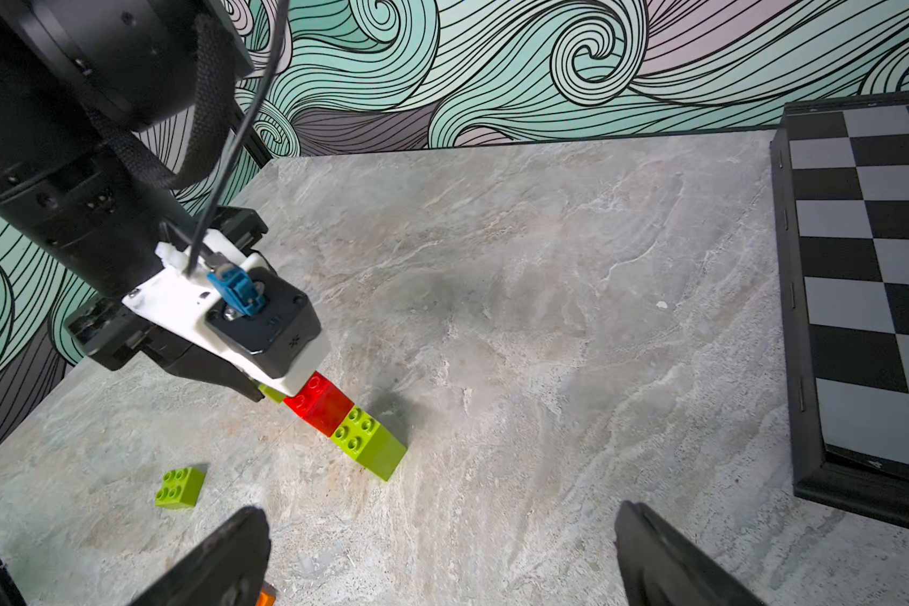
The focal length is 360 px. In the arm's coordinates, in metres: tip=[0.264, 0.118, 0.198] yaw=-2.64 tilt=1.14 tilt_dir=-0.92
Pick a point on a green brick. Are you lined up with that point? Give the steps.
Green brick: pixel (362, 436)
Where the gripper would land if lowered vertically: (524, 580)
Gap right in the picture ≈ -0.109 m
Gap up in the picture ≈ 0.086 m
Picture right, in the arm's axes = (cos(yaw), sin(yaw)) = (cos(-2.64), sin(-2.64)) = (-0.877, -0.481)
Picture up, in the arm's axes = (-sin(yaw), cos(yaw)) = (0.481, -0.877)
Move = gap right × picture right + gap up × picture up = -0.109 × (-0.877, -0.481) + 0.086 × (0.481, -0.877) = (0.137, -0.023) m
Target = tip + move = (0.264, 0.118) + (0.137, -0.023) = (0.401, 0.095) m
Distance to move = √(0.137² + (-0.023)²) = 0.139 m
Lined up (within 0.02 m)? 0.139 ≥ 0.02, so no
